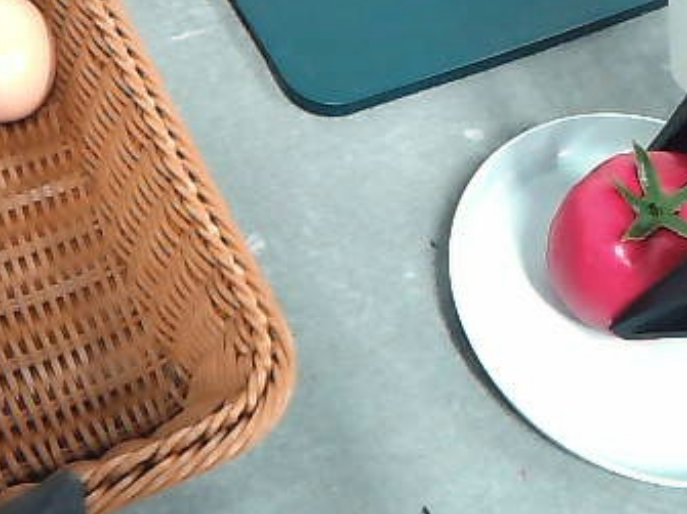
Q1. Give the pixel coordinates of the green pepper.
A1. not found

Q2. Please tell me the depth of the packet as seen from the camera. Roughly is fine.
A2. not in this picture

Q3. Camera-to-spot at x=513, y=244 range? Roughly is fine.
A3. 422 millimeters

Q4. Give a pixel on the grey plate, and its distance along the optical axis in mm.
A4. x=647, y=410, 388 millimeters

